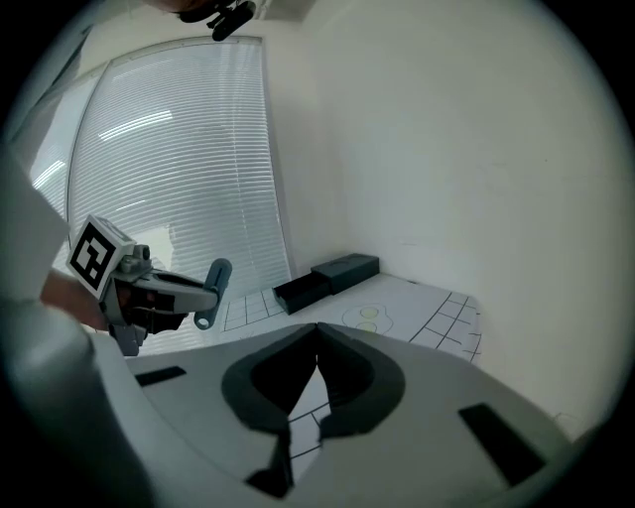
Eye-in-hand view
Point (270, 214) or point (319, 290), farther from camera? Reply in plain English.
Point (270, 214).
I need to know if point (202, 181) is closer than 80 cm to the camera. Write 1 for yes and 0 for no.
1
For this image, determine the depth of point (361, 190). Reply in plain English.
57 cm.
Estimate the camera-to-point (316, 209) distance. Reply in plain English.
Around 68 cm.
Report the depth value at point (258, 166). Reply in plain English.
Roughly 57 cm from the viewpoint.
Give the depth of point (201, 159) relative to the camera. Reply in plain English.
Roughly 46 cm.
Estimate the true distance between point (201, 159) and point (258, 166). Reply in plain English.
Around 24 cm, point to point.
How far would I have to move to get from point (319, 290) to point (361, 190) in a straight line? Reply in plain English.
approx 42 cm
